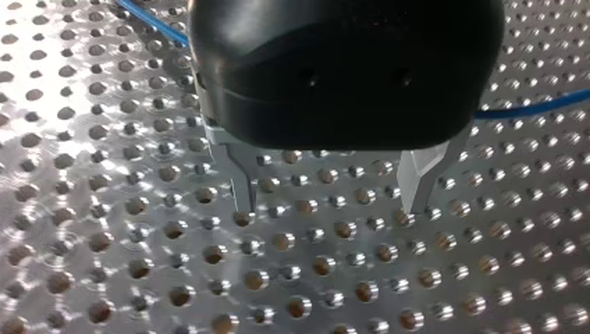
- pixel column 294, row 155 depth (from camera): 20 cm
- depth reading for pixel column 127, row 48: 23 cm
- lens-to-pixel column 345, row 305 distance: 17 cm
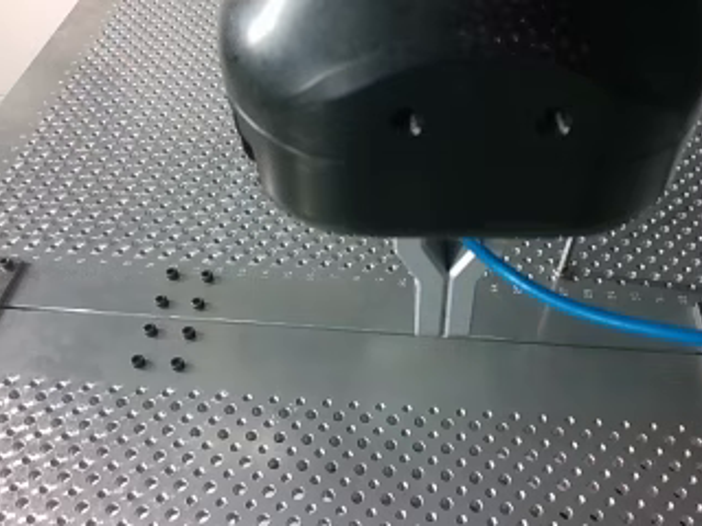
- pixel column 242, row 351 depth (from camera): 53 cm
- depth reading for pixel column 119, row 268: 59 cm
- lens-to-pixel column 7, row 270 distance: 59 cm
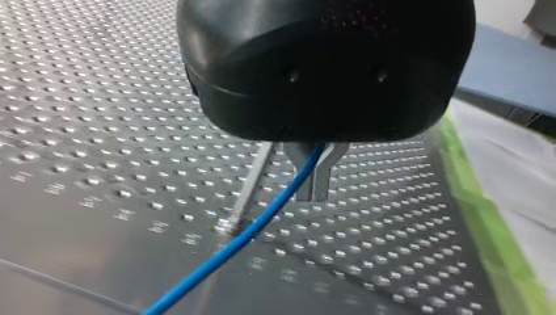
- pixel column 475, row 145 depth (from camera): 58 cm
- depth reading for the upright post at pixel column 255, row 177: 23 cm
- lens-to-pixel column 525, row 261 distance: 34 cm
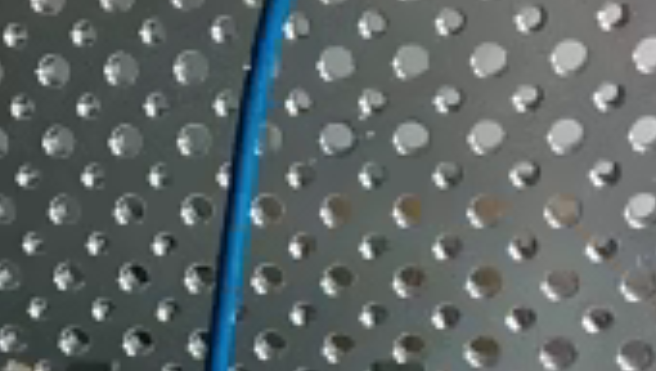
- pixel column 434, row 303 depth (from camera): 33 cm
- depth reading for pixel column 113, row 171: 33 cm
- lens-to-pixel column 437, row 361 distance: 33 cm
